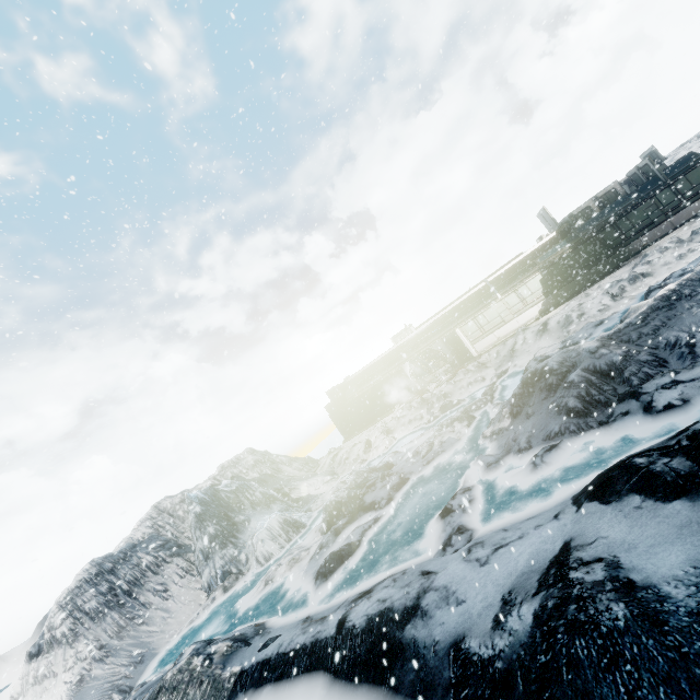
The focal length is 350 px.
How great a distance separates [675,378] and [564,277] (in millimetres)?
18525

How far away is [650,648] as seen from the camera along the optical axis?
3906mm

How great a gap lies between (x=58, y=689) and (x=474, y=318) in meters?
30.4

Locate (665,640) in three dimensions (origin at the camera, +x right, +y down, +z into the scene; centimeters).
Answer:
(352, 324, 390)

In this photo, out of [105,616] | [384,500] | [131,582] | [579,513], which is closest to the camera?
[579,513]

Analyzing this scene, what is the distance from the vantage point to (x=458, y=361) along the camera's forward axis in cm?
2828

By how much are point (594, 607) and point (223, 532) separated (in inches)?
838

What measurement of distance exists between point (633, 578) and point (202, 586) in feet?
70.0

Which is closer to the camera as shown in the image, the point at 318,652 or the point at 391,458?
the point at 318,652

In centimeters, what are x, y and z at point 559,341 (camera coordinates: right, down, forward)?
(1220, -48, 2039)

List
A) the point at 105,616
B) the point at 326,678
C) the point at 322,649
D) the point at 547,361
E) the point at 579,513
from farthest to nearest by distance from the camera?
the point at 105,616 → the point at 547,361 → the point at 322,649 → the point at 326,678 → the point at 579,513

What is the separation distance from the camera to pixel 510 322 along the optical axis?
26.6 meters

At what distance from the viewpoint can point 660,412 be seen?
858 cm

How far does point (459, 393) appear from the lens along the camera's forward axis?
2381 cm

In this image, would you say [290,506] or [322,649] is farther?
[290,506]

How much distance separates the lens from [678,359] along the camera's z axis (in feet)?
31.2

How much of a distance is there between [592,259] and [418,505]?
21693 millimetres

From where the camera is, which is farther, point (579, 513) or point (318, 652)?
point (318, 652)

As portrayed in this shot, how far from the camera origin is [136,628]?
678 inches

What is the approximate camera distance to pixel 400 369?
2977 centimetres

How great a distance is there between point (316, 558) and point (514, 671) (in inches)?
413

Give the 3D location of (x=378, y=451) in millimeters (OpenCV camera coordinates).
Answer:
(1991, 6951, 24047)

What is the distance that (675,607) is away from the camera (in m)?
4.11
